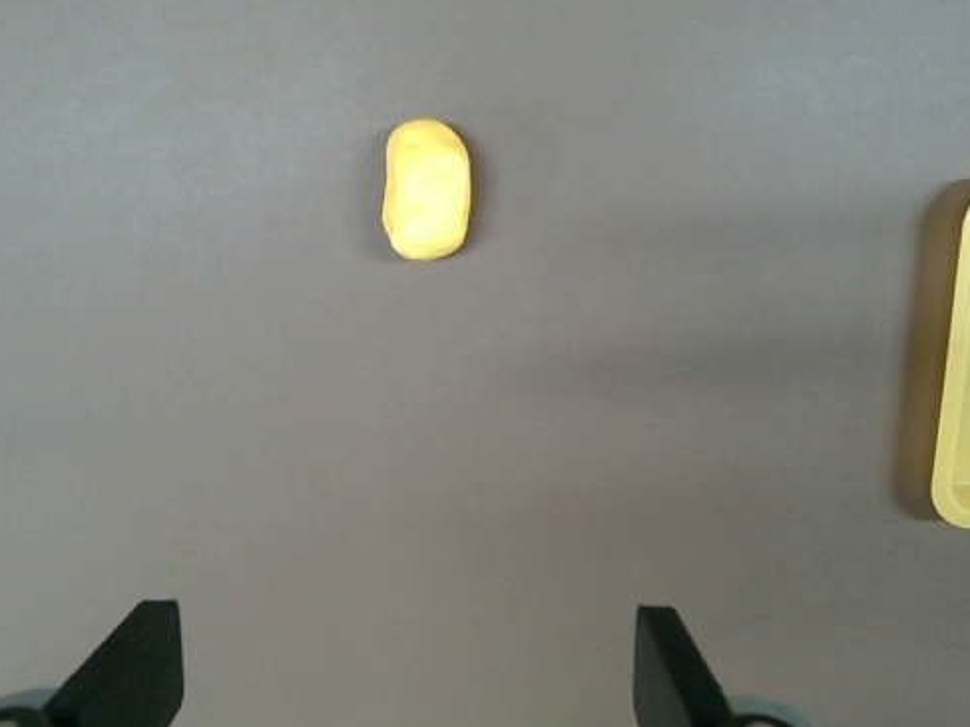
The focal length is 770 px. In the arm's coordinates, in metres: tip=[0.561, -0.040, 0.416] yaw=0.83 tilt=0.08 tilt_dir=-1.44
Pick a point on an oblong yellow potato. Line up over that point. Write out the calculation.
Oblong yellow potato: at (427, 160)
Where the gripper would land: (472, 365)
Offset right in the image ≈ -0.024 m
Offset up in the image ≈ 0.142 m
Image right, in the arm's axes = (cos(yaw), sin(yaw)) = (cos(0.83), sin(0.83)) = (0.675, 0.738)
Image up, in the arm's axes = (-sin(yaw), cos(yaw)) = (-0.738, 0.675)
Move = offset right * image right + offset up * image up = -0.024 * (0.675, 0.738) + 0.142 * (-0.738, 0.675) = (-0.121, 0.078) m
Target = tip + move = (0.561, -0.040) + (-0.121, 0.078) = (0.440, 0.038) m
Length of the move = sqrt((-0.121)^2 + 0.078^2) = 0.144 m
Already lined up (within 0.02 m)? 0.144 >= 0.02, so no
